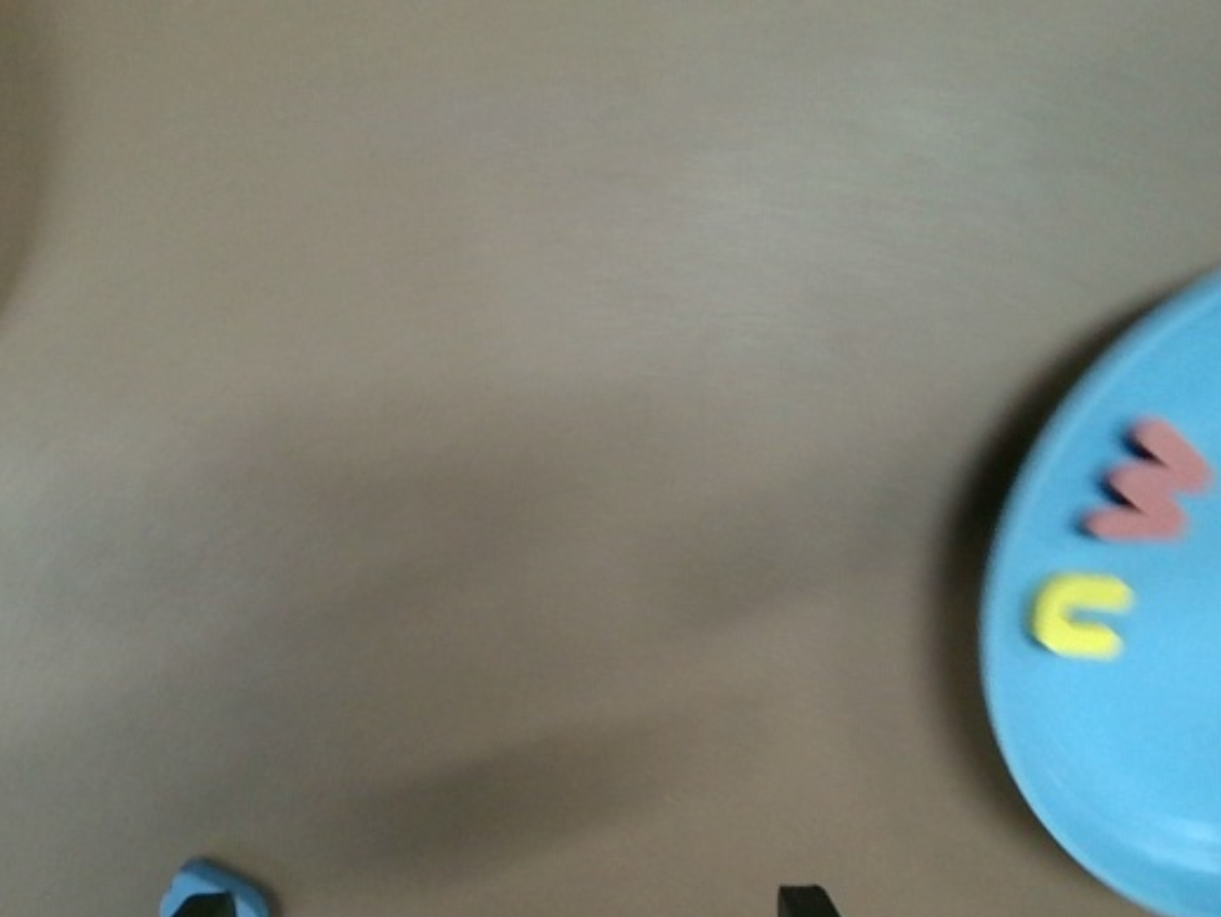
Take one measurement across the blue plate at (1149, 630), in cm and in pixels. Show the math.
True span ≈ 16.8 cm
Opposite edges: (1150, 317), (1150, 908)
Apparent span = 908 - 317 = 591 px
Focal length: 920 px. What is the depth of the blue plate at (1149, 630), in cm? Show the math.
Depth = focal length · true span / apparent span = 920 · 16.8 / 591 = 26.2 cm
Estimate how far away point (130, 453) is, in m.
0.260
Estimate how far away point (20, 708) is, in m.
0.278
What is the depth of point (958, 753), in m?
0.279
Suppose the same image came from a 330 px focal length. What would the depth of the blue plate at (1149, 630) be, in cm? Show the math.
Depth = focal length · true span / apparent span = 330 · 16.8 / 591 = 9.4 cm
